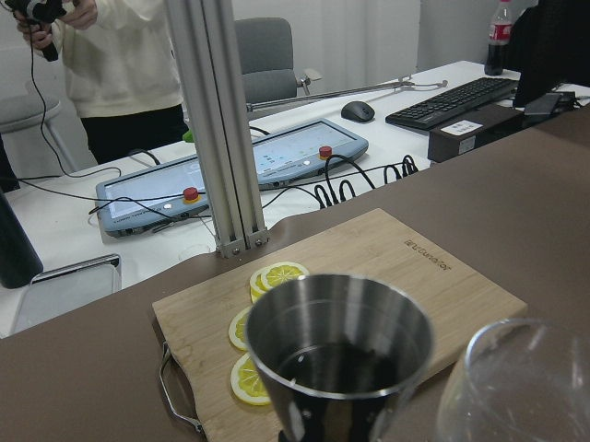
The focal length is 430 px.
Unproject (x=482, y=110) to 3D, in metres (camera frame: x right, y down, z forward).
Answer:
(0.446, -0.271, 1.021)

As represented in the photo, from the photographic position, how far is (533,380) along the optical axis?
201 mm

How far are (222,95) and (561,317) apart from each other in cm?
42.3

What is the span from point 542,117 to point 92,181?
1.080m

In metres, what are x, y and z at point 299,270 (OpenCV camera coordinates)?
(0.004, 0.055, 0.501)

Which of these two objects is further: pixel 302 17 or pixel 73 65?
pixel 302 17

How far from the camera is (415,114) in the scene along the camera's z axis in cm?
113.6

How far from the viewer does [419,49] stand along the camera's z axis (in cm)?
231.9

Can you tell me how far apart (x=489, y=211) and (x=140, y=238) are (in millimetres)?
613

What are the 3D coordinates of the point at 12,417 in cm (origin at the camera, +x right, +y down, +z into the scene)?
(-26.8, 18.4, 40.3)

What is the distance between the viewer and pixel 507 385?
205 millimetres

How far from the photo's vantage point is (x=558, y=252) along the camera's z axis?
51.5 centimetres

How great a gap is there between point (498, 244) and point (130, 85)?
1.179 m

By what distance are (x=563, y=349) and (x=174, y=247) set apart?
687 millimetres

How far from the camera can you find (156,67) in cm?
132.4

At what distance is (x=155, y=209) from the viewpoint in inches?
33.14

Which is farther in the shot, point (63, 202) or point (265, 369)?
point (63, 202)

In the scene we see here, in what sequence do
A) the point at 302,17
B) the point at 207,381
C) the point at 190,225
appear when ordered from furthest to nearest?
1. the point at 302,17
2. the point at 190,225
3. the point at 207,381

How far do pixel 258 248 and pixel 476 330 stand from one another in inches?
11.14

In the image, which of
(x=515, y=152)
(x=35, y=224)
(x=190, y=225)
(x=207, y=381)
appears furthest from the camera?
(x=35, y=224)

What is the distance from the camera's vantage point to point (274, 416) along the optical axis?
35.9cm

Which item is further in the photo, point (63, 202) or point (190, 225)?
point (63, 202)

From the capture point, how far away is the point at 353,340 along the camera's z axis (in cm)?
20.7
